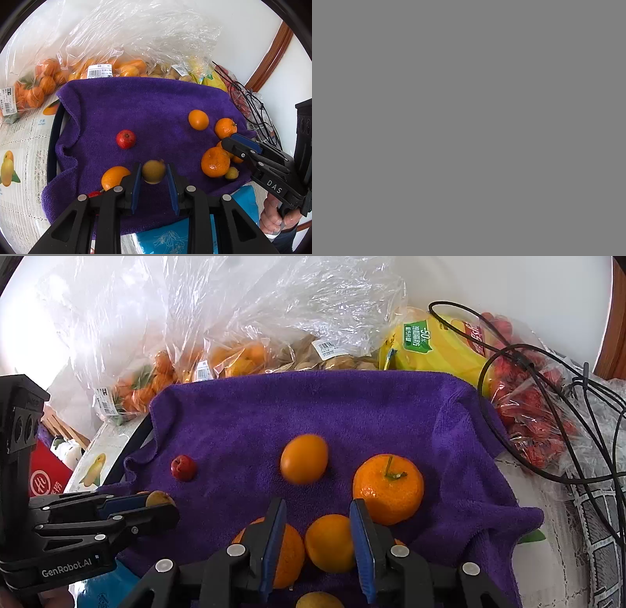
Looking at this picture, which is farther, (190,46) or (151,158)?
(190,46)

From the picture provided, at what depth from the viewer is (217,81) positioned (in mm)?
253

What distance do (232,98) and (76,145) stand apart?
13.52 inches

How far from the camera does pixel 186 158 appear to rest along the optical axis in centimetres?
16.3

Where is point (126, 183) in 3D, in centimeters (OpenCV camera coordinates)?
(-2.0, 3.6, 8.3)

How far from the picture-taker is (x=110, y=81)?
16.7 cm

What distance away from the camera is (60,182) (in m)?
0.09

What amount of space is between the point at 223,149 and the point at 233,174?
0.162 feet

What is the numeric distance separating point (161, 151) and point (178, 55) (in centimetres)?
19.4

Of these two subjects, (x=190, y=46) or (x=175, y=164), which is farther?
(x=190, y=46)

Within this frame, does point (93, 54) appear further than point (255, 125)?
No

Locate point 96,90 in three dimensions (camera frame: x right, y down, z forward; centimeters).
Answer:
(-9.1, -7.1, 16.5)

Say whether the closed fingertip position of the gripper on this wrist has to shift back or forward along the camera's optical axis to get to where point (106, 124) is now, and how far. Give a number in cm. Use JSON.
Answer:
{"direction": "forward", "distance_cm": 2.9}

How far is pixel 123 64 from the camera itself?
0.564ft

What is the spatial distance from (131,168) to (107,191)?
68mm

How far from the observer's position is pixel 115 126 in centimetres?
16.2

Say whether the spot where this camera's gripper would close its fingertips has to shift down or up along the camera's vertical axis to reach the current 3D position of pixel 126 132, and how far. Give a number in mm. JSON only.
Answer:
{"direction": "up", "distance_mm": 38}

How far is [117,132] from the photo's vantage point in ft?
0.52

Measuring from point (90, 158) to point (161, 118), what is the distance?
0.393 feet

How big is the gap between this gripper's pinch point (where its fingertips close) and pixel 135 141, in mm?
45

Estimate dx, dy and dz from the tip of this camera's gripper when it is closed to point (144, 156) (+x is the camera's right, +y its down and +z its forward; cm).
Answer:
(-1.2, -0.8, 1.9)

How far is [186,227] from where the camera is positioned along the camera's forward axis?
0.07m

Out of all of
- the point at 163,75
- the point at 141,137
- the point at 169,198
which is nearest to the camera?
the point at 169,198

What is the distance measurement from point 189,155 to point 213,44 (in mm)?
230

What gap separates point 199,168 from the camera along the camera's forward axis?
0.16 meters

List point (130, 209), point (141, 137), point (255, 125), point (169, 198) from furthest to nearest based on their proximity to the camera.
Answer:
point (255, 125) → point (141, 137) → point (169, 198) → point (130, 209)

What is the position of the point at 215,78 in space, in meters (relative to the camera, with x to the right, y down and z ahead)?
(0.154, -0.145, 0.251)
